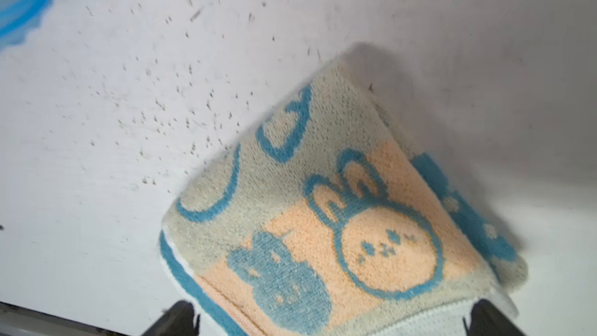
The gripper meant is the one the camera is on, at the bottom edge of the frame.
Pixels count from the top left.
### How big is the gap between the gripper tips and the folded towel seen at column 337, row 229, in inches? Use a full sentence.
Right now, the folded towel seen at column 337, row 229 is 2.1 inches from the gripper tips.

